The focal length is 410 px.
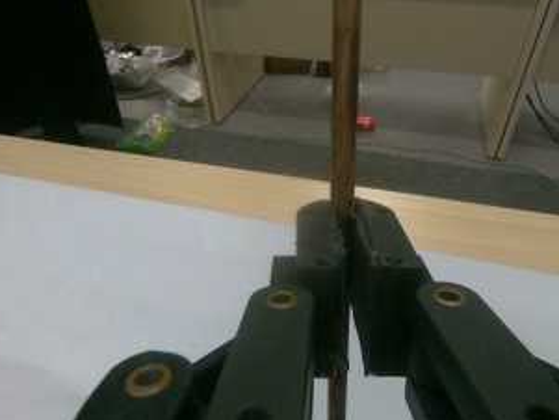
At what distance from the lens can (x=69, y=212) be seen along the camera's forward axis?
38.5 cm

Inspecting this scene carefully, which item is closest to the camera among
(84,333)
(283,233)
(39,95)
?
(84,333)

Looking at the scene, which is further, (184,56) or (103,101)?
(184,56)

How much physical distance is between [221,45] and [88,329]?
1530mm

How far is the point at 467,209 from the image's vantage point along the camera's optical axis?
1.268 ft

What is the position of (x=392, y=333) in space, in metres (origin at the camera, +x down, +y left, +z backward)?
(0.023, -0.021, -0.074)

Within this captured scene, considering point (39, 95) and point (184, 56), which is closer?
point (39, 95)

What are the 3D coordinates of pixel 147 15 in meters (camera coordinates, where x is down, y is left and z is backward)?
(-0.776, 0.523, -1.632)

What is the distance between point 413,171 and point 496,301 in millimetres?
1298

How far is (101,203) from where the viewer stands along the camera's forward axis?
15.45 inches

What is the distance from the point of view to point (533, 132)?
65.91 inches

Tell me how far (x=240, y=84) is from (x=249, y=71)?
0.126m

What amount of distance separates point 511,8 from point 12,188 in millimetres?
1411

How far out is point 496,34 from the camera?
1.274 metres

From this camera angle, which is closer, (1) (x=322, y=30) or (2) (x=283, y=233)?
(2) (x=283, y=233)

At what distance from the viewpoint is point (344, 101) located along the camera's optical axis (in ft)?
0.251

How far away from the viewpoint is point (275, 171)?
5.079 ft

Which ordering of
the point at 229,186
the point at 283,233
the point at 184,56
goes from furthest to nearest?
the point at 184,56 > the point at 229,186 > the point at 283,233

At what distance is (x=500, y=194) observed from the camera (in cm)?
138.5

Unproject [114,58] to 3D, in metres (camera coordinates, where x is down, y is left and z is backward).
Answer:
(-0.862, 0.935, -2.340)

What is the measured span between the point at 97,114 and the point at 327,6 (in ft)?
3.022

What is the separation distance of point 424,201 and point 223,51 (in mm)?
1444

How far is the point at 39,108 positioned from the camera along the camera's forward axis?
4.656 ft
